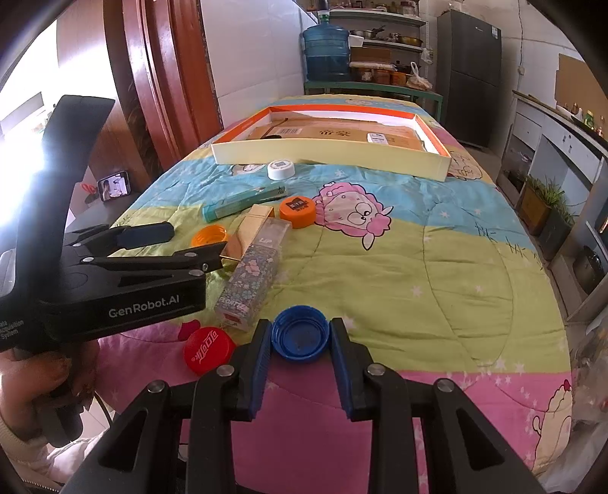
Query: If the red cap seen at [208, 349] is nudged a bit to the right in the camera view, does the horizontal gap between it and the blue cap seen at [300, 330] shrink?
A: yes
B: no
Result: A
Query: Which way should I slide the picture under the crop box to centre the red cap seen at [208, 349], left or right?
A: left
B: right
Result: B
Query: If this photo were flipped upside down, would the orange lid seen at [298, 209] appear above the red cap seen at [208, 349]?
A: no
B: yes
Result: A
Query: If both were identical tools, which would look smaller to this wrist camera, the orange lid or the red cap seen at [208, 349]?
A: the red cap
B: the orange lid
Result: B
